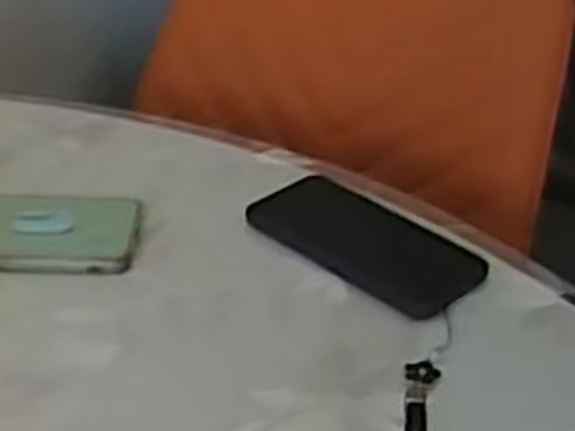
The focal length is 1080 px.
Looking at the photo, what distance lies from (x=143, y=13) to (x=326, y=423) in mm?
572

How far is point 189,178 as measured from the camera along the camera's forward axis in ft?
2.522

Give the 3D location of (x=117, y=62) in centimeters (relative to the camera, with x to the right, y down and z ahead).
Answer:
(-16.0, -14.4, 103.8)

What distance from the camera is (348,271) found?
68.3 cm

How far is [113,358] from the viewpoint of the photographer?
0.613 m

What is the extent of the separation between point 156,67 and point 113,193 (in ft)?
0.875

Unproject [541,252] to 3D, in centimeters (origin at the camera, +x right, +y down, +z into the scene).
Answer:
(34.8, 5.1, 146.3)

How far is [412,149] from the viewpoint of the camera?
85.6 centimetres

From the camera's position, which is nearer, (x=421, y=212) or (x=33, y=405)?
(x=33, y=405)

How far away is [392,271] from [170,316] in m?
0.140

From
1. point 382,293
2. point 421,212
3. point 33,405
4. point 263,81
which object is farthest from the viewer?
point 263,81

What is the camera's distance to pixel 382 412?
583mm

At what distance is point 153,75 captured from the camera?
3.252ft

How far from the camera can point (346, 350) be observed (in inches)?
24.50

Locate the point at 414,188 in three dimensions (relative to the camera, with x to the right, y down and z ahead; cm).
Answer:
(10.1, -2.2, 85.4)

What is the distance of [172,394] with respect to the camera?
589 millimetres

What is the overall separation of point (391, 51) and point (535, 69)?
0.442 feet

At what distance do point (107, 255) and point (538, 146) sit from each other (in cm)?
32.2

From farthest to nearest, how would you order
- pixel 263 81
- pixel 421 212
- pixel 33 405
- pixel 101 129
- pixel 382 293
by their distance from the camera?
pixel 263 81, pixel 101 129, pixel 421 212, pixel 382 293, pixel 33 405

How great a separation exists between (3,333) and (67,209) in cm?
12.2

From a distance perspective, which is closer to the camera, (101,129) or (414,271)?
(414,271)

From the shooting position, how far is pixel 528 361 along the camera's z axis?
628 millimetres

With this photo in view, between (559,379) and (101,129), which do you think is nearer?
(559,379)
